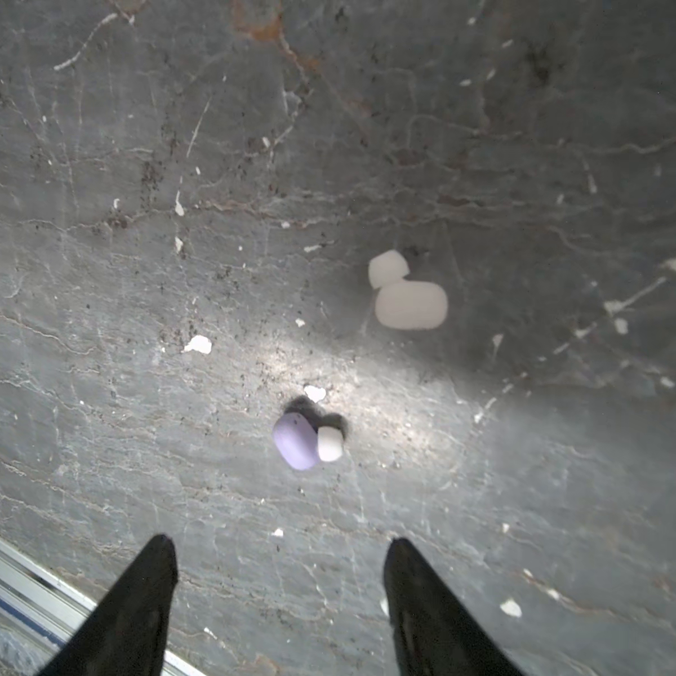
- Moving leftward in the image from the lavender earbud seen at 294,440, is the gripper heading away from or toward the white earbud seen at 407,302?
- away from
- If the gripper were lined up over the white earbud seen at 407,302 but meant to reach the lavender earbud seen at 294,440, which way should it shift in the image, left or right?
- left
